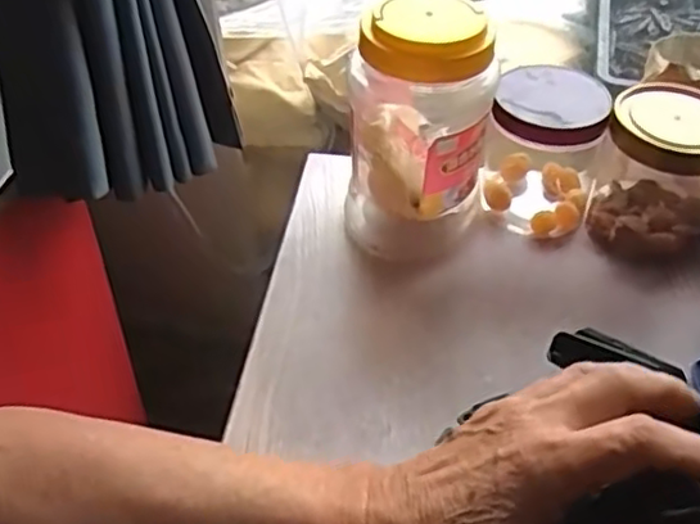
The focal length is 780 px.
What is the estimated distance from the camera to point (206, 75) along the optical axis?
2.532ft

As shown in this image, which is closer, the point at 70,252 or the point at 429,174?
the point at 429,174

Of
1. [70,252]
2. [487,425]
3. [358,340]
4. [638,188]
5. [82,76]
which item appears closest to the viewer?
[487,425]

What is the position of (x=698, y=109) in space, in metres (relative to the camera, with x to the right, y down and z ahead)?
(0.241, -0.105, 0.516)

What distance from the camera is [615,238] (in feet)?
1.840

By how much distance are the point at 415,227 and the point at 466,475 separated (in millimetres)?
260

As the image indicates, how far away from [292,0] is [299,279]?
913 mm

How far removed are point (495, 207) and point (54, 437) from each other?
1.150 ft

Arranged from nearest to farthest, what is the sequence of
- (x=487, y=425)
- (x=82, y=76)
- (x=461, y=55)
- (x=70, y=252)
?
(x=487, y=425) < (x=461, y=55) < (x=82, y=76) < (x=70, y=252)

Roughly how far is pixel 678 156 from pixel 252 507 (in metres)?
0.349

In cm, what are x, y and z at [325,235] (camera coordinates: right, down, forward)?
(-1.8, -2.0, 57.6)

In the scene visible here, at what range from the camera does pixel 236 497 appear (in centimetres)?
35.1

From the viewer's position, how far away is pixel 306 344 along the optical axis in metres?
0.511

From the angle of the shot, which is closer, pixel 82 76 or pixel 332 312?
pixel 332 312

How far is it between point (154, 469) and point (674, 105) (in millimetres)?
405

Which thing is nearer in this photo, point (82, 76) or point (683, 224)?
point (683, 224)

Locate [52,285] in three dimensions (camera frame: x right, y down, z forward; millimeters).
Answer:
(-308, 23, 835)

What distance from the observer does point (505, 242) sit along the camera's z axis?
0.584 meters

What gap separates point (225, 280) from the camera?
48.97 inches

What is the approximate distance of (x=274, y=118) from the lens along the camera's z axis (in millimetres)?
1183

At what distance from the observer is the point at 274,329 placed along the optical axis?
520 millimetres

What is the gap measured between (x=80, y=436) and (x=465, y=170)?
0.951ft

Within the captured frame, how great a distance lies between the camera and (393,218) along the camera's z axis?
565mm
